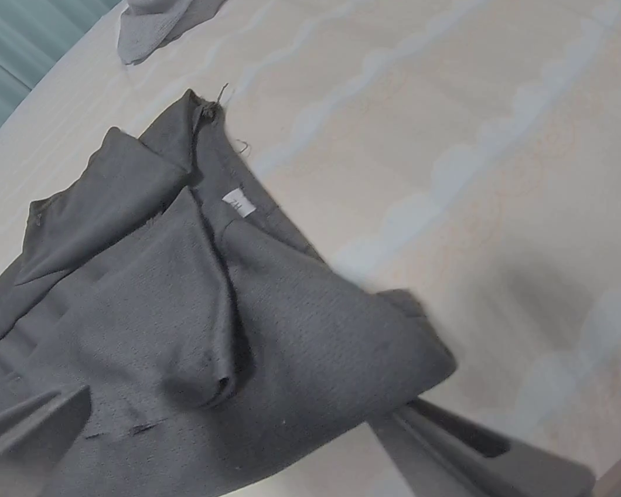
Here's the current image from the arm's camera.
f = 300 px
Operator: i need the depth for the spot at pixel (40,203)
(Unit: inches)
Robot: 8.5 inches.
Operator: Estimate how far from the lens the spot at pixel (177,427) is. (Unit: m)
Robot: 0.104 metres.
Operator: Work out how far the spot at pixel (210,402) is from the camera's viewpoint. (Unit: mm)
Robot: 105 millimetres.
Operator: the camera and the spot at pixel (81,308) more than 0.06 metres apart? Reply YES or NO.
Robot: YES.
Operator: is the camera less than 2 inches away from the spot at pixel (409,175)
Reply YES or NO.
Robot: NO.
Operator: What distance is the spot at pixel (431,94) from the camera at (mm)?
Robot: 142 millimetres.
